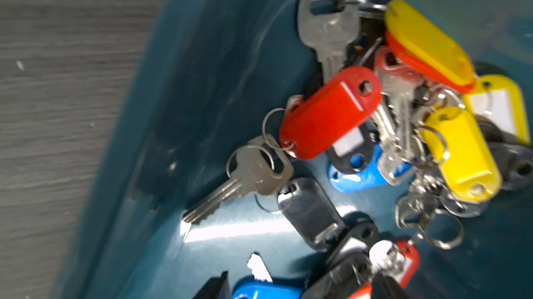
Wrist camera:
how wide the red tag at column 323, row 117 is?
Answer: 0.8 inches
Please estimate the real-world length of the red tag at column 323, row 117, taking its longest visible dimension.
[1] 1.8 inches
[2] 1.1 inches
Answer: [1] 1.8 inches
